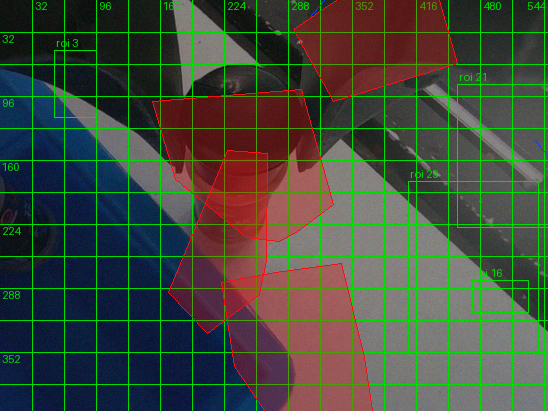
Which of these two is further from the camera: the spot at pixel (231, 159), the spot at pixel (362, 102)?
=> spot at pixel (231, 159)
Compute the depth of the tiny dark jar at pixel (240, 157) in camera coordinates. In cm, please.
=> 12.1
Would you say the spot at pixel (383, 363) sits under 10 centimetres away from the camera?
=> no
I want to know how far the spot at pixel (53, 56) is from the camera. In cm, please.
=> 4.3
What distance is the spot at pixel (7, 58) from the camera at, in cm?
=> 3.9
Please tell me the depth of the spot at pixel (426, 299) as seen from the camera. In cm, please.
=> 24.3
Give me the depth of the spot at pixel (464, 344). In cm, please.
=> 23.7
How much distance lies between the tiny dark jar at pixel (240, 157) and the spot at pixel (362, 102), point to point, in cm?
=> 4.5
